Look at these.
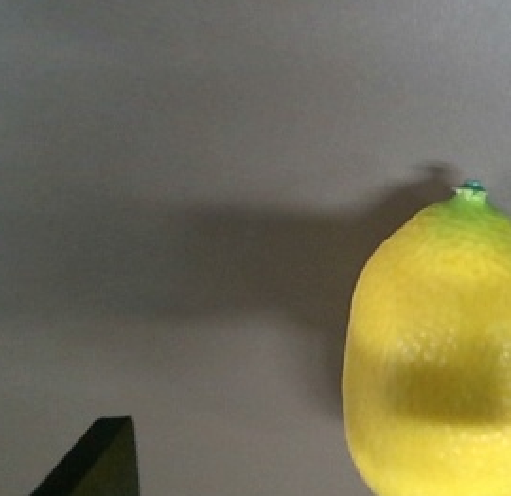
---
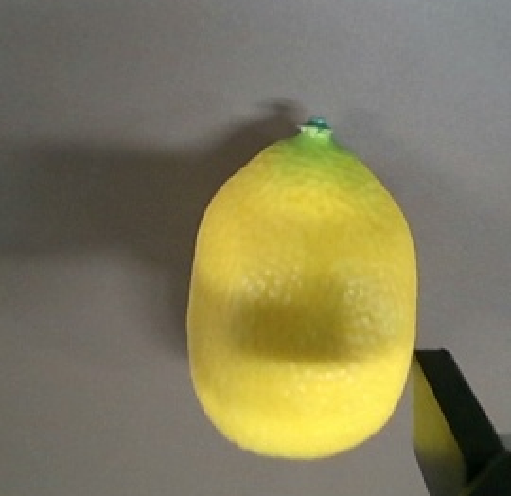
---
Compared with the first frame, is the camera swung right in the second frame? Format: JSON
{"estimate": "yes"}
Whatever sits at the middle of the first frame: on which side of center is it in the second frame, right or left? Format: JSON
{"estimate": "left"}
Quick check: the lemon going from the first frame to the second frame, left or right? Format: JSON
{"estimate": "left"}
